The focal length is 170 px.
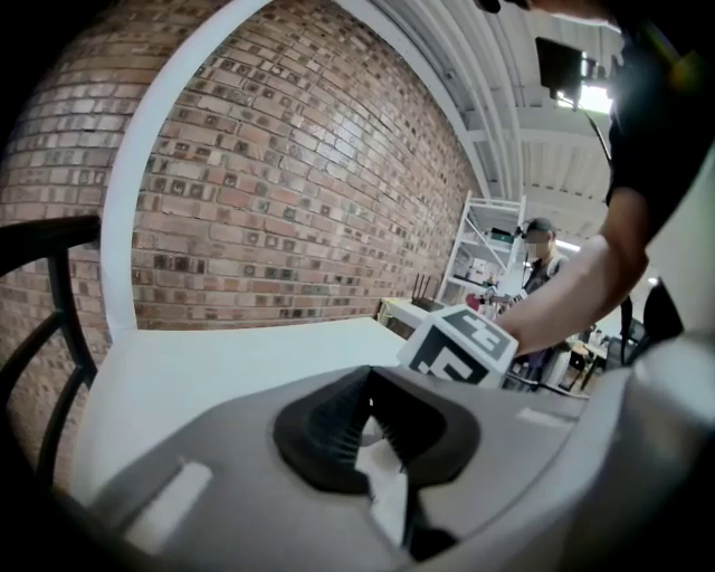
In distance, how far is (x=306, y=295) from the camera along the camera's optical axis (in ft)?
2.53

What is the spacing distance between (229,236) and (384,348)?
25.75 inches

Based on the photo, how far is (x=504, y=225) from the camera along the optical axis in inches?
58.78

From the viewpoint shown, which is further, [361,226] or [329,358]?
[361,226]

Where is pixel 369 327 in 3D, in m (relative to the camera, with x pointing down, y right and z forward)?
(0.167, 0.036, 0.637)

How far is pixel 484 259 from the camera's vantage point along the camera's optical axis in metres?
1.91

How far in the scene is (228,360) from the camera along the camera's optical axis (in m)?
0.27

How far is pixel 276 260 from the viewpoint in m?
0.63

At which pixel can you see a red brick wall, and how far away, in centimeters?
[303, 191], 60.8 centimeters

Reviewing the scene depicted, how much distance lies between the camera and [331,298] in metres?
0.87

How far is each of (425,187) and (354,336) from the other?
1.13 m

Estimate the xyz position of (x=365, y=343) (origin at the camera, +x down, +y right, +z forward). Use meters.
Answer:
(0.187, 0.019, 0.518)

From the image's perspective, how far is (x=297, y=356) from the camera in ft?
1.19

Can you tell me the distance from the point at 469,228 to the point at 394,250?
114.5cm

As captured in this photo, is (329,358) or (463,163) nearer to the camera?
(329,358)

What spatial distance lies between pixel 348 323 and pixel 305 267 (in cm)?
31.3

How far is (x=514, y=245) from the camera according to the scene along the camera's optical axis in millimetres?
1179

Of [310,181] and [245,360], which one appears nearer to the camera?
[245,360]
